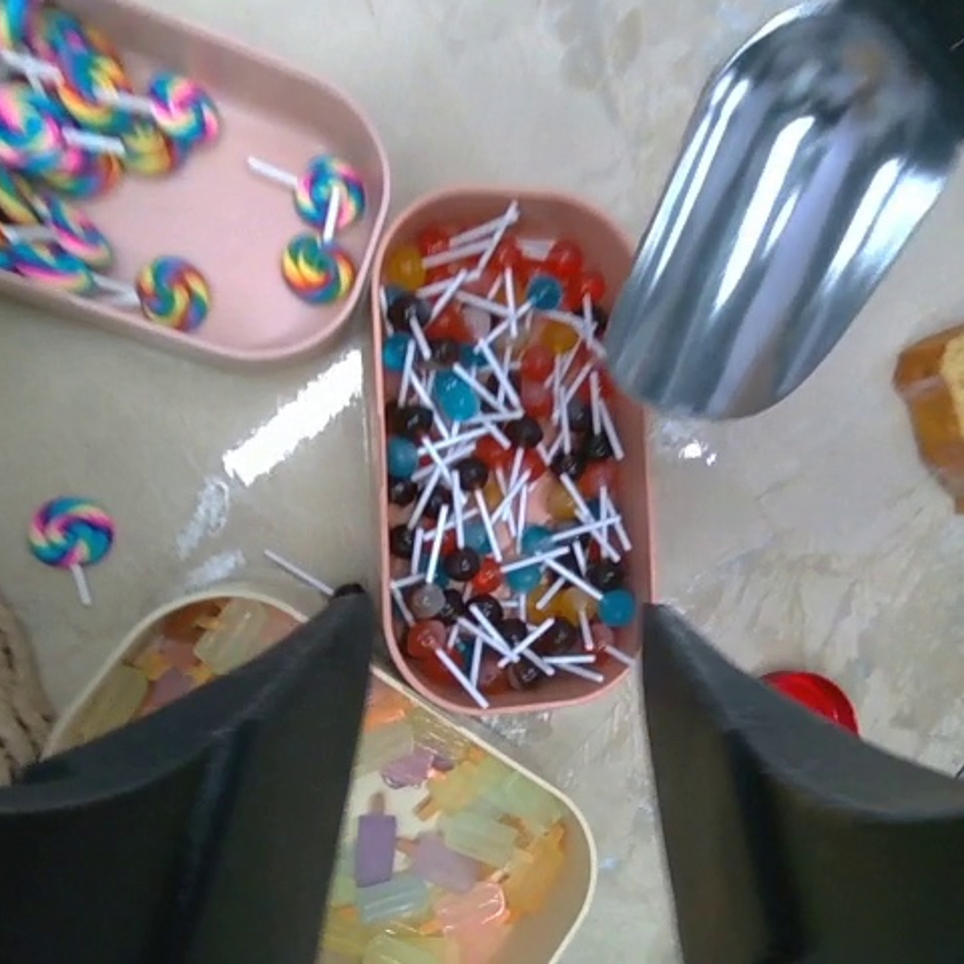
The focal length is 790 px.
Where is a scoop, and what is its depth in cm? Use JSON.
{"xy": [822, 141], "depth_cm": 16.5}
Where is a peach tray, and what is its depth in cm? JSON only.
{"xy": [549, 215], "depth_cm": 29.7}
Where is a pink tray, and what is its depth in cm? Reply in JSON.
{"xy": [219, 215], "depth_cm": 28.9}
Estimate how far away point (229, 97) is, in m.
0.28
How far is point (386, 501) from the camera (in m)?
0.29
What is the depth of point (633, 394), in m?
0.22
